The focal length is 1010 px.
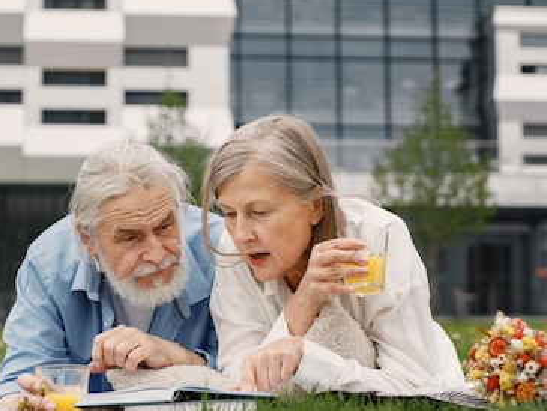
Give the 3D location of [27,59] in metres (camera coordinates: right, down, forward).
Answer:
(-6.60, -3.92, 26.80)

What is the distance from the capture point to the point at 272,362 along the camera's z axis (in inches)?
149

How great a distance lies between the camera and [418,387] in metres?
4.03

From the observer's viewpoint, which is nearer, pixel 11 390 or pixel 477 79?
pixel 11 390

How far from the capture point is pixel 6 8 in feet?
86.8

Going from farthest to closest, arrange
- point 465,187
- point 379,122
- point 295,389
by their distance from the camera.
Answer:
point 379,122
point 465,187
point 295,389

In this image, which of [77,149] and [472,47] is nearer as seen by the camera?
[77,149]

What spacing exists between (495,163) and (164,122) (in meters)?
11.6

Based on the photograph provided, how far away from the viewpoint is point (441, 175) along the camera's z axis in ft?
76.7

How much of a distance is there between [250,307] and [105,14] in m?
23.6

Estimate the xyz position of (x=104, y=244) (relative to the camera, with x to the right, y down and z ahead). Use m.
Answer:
(-0.72, 0.17, 4.29)

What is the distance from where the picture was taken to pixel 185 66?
27471 mm

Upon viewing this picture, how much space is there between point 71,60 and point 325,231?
78.0 ft

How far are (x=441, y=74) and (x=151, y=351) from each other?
1145 inches

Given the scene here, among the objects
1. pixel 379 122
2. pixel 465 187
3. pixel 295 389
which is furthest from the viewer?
pixel 379 122

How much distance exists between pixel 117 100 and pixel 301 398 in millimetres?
23817

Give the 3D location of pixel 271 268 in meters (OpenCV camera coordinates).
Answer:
(-0.01, 0.25, 4.01)

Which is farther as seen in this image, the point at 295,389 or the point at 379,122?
the point at 379,122

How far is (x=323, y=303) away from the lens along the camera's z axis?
3.97 meters

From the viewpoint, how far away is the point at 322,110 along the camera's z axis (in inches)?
1233

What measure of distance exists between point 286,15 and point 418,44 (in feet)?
14.1

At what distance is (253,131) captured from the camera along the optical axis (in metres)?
4.04

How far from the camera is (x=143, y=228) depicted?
4222 mm
